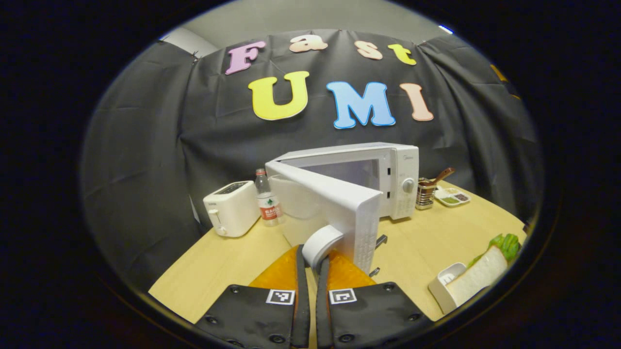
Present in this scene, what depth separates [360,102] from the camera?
758 mm

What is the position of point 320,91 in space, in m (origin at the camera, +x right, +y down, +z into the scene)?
(0.057, -0.546, 0.745)

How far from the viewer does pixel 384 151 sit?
420 mm

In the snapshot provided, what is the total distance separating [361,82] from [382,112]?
0.246m

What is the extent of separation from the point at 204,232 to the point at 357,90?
1.392 m

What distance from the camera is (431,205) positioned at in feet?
1.611

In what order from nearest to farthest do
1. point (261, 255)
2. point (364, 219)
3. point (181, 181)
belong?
point (364, 219) → point (261, 255) → point (181, 181)

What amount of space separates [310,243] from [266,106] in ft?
2.719

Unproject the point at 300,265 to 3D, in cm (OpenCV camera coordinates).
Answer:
(-0.8, 7.8, 10.3)

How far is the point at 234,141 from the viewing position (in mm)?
761

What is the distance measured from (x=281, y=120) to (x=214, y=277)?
0.822m

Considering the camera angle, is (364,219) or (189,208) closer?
(364,219)

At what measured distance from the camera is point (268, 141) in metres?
0.778

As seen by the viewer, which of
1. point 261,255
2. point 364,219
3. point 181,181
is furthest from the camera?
point 181,181

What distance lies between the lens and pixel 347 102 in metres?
0.759

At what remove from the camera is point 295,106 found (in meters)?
0.746

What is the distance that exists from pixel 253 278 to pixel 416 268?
397mm

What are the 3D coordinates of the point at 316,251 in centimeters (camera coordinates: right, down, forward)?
(0.5, 7.0, 11.5)

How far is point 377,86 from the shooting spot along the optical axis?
2.406ft

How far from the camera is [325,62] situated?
2.299ft

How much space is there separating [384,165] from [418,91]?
2.852 feet

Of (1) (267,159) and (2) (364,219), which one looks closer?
(2) (364,219)

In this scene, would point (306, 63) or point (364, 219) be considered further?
point (306, 63)
